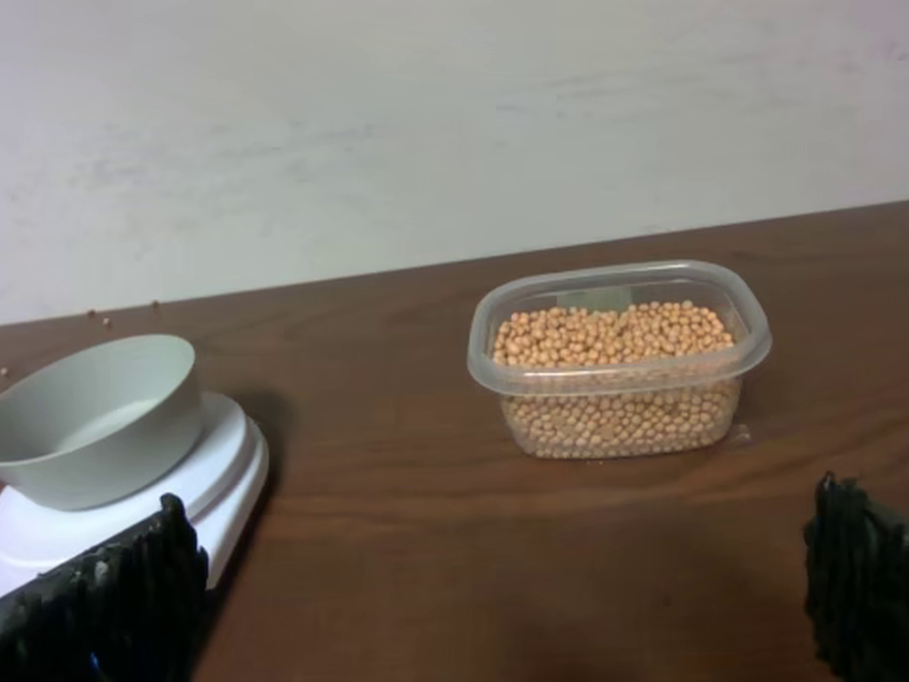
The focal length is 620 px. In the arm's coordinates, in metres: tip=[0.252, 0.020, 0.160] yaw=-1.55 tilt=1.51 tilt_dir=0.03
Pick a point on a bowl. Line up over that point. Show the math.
Bowl: at (72, 451)
Where the gripper would land: below the picture
Gap right in the picture ≈ -0.215 m
Gap up in the picture ≈ 0.160 m
Picture right, in the arm's axes = (cos(yaw), sin(yaw)) = (cos(-1.55), sin(-1.55)) = (0.021, -1.000)
Picture up, in the arm's axes = (-sin(yaw), cos(yaw)) = (1.000, 0.021)
Move = gap right × picture right + gap up × picture up = -0.215 × (0.021, -1.000) + 0.160 × (1.000, 0.021) = (0.155, 0.218) m
New position = tip + move = (0.252, 0.020) + (0.155, 0.218) = (0.407, 0.238) m
Length of the move = √(0.155² + 0.218²) = 0.267 m
Already lined up (within 0.02 m)? 0.267 ≥ 0.02, so no
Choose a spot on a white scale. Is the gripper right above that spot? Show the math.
White scale: at (35, 537)
Where the gripper would land: below the picture
Gap right in the picture ≈ -0.266 m
Gap up in the picture ≈ 0.164 m
Picture right, in the arm's axes = (cos(yaw), sin(yaw)) = (cos(-1.55), sin(-1.55)) = (0.021, -1.000)
Picture up, in the arm's axes = (-sin(yaw), cos(yaw)) = (1.000, 0.021)
Move = gap right × picture right + gap up × picture up = -0.266 × (0.021, -1.000) + 0.164 × (1.000, 0.021) = (0.158, 0.269) m
New position = tip + move = (0.252, 0.020) + (0.158, 0.269) = (0.410, 0.289) m
Length of the move = √(0.158² + 0.269²) = 0.312 m
Lined up (within 0.02 m)? 0.312 ≥ 0.02, so no
